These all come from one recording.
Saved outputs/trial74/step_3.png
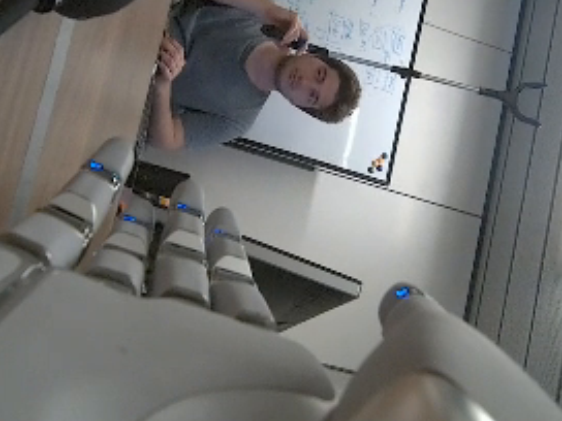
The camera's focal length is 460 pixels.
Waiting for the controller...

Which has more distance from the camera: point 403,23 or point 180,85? point 403,23
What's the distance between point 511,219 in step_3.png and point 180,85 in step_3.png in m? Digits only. 1.69
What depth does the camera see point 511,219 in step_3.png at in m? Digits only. 2.23
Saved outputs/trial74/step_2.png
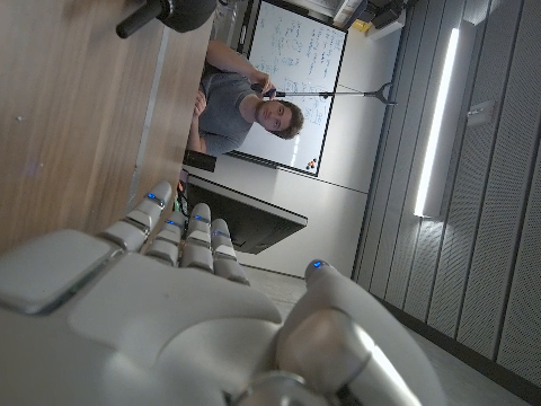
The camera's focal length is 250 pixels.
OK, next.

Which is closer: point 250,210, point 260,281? point 250,210
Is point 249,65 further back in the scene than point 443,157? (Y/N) N
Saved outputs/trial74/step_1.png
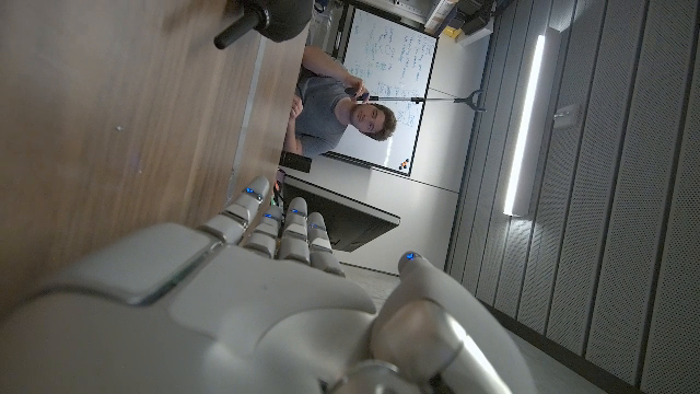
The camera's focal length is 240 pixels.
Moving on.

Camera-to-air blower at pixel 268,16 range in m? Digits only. 0.17
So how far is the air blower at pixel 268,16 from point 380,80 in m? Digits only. 2.11
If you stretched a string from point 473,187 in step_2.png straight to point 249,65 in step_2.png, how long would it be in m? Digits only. 1.45
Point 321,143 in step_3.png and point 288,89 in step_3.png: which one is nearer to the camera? point 288,89 in step_3.png
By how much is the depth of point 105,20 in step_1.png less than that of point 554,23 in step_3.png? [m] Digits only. 2.14
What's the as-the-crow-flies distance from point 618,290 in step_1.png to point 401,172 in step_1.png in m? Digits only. 1.40
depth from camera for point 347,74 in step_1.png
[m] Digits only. 1.22
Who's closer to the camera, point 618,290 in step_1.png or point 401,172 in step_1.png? point 618,290 in step_1.png
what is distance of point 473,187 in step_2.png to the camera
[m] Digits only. 1.59
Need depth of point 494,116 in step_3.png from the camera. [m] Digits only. 2.43
